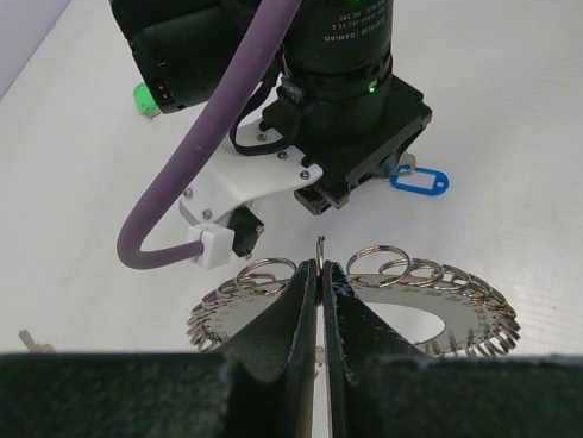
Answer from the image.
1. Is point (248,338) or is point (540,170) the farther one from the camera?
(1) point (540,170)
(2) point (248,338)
1
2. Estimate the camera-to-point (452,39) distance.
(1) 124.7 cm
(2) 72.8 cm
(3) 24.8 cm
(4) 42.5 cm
4
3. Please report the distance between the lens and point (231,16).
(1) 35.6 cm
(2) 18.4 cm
2
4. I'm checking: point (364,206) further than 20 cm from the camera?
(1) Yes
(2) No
1
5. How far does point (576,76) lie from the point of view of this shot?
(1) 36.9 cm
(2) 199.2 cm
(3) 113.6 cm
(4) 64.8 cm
1
